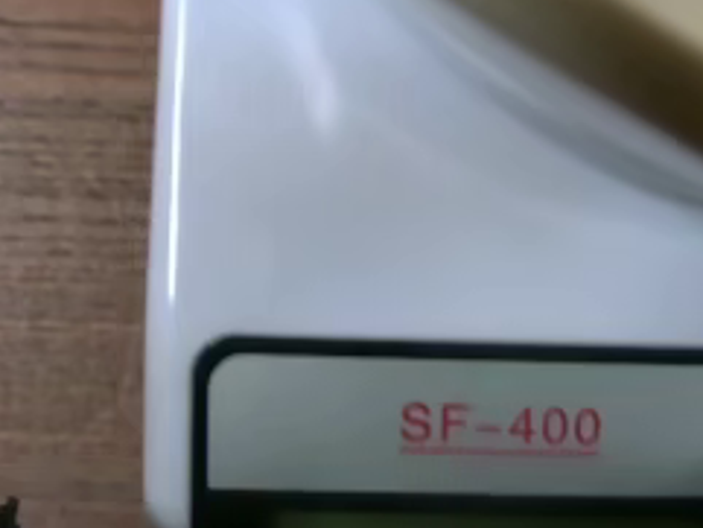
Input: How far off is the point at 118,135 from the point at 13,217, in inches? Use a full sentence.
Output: The segment joining the point at 13,217 and the point at 118,135 has a length of 0.7 inches.
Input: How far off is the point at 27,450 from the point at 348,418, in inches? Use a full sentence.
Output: The segment joining the point at 348,418 and the point at 27,450 has a length of 1.9 inches.
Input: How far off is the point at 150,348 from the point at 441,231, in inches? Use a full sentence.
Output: The segment joining the point at 441,231 and the point at 150,348 has a length of 1.4 inches.
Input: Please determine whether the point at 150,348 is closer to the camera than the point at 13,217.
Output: Yes
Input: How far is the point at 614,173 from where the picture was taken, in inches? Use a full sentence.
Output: The point at 614,173 lies at roughly 4.0 inches from the camera.
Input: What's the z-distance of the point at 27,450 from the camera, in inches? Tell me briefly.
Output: The scene depth at the point at 27,450 is 5.1 inches.
